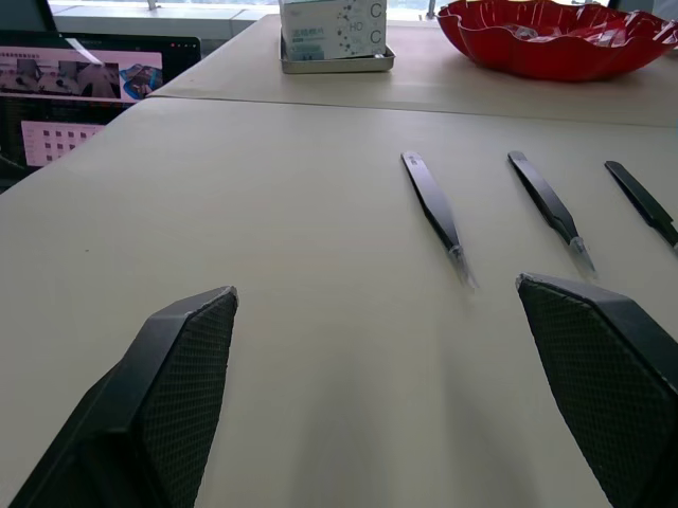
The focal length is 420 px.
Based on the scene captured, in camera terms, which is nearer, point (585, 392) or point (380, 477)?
point (585, 392)

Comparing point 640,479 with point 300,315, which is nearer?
point 640,479

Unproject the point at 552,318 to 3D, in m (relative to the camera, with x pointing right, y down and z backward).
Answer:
(0.045, 0.014, -0.088)

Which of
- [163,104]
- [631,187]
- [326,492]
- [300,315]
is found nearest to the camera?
[326,492]

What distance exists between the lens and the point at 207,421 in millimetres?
79

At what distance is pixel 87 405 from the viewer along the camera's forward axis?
0.194ft

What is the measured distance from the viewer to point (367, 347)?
15.3cm

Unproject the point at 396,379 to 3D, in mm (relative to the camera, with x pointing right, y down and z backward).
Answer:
(19, 43, -142)

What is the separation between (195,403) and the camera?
2.90 inches

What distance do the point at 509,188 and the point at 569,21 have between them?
39.8 cm

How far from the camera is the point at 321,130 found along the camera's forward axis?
30.4 centimetres

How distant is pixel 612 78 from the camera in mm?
430

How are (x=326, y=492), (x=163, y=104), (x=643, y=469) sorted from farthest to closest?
(x=163, y=104) → (x=326, y=492) → (x=643, y=469)

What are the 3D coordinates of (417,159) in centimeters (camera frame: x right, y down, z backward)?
(4.8, -5.8, -25.9)

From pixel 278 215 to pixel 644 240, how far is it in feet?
0.607

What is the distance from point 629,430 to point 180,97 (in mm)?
392

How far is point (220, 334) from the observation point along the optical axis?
91 mm

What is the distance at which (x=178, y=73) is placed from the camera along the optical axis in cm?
42.2

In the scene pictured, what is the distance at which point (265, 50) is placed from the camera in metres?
0.490

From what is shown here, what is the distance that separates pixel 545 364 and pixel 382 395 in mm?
59

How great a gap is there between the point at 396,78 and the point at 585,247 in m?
0.277

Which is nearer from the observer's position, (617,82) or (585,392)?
(585,392)
